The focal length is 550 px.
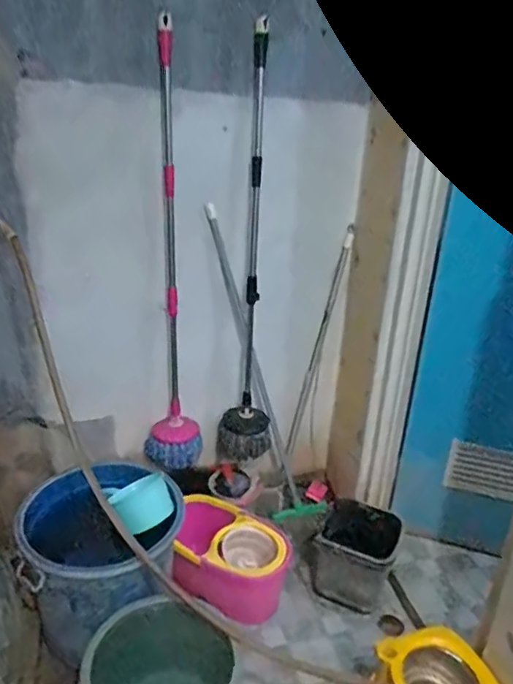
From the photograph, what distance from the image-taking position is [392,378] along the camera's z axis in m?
1.824

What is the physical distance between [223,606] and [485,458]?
965mm

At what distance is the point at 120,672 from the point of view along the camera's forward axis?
4.242 ft

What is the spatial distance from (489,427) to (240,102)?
1.301 m

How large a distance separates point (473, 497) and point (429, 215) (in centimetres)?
97.4

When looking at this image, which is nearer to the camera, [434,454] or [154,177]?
[434,454]

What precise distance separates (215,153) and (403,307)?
29.55 inches

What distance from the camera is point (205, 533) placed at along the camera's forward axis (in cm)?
172.1

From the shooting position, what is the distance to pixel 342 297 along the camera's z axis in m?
1.981

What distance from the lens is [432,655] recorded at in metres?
1.339

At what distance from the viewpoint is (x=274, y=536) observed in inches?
68.01

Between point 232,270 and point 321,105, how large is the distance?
0.656m

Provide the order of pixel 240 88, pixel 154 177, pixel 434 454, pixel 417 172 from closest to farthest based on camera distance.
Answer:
pixel 417 172, pixel 240 88, pixel 434 454, pixel 154 177

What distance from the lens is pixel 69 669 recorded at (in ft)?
4.523

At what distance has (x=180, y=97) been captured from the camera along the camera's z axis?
1.628m

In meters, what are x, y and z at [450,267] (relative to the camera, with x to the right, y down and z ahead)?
(0.572, -0.221, 1.615)

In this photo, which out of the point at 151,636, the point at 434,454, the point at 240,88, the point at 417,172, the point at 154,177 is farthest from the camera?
the point at 154,177

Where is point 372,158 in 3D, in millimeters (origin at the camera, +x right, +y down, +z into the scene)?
(353, -560, 1672)

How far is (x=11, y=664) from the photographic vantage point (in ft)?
4.466

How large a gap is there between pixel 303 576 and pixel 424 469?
555mm

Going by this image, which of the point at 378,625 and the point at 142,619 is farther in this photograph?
the point at 378,625

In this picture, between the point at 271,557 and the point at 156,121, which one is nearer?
the point at 271,557

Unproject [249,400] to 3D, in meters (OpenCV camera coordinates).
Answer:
(-0.025, 0.211, 1.967)
